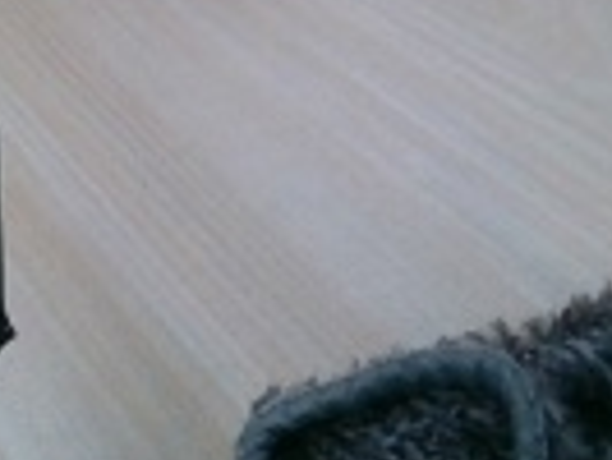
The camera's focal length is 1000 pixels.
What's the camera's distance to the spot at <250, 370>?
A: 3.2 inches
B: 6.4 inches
B: 6.4 inches
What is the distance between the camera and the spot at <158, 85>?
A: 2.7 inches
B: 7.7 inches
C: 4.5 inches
B: 7.7 inches
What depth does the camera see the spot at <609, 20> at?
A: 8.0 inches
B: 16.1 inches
A: 8.0 inches
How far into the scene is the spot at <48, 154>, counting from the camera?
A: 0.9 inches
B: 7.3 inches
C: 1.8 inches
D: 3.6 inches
B: 7.3 inches
